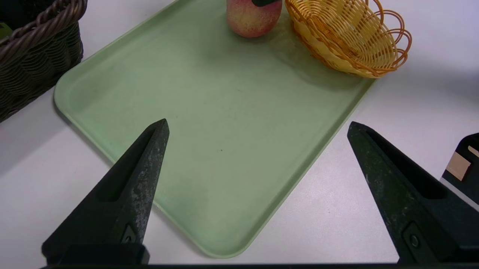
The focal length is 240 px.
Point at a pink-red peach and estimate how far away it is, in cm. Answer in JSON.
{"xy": [252, 18], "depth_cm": 28.3}
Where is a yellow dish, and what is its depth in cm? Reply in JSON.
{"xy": [347, 37], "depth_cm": 33.5}
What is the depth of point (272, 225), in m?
0.26
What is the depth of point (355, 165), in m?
0.29
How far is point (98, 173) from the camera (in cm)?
24.8
